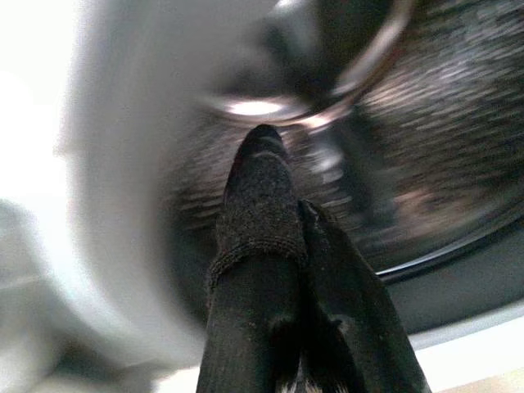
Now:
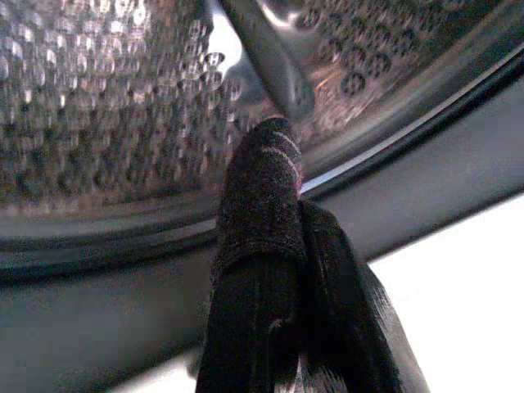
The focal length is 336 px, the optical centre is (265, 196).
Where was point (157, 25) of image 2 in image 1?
[294, 142]
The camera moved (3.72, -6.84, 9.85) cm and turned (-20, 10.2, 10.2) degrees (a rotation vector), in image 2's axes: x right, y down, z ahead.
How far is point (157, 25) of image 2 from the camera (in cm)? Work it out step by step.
Match in image 1: (294, 142)
Lens distortion: small
Without the rotation = (294, 142) rotated by (20, -10.2, -10.2) degrees = (211, 9)
Shift in x = 211 - 157 = 54 px
Pixels from centre = 211 - 265 = -54 px
Depth = (focal length * move right - pixels from centre * move ahead) / shift = (336 * 3.72 - (-54) * 9.85) / 54 = (1249.92 - (-531.9)) / 54 = 1781.82 / 54 = 33.0 cm
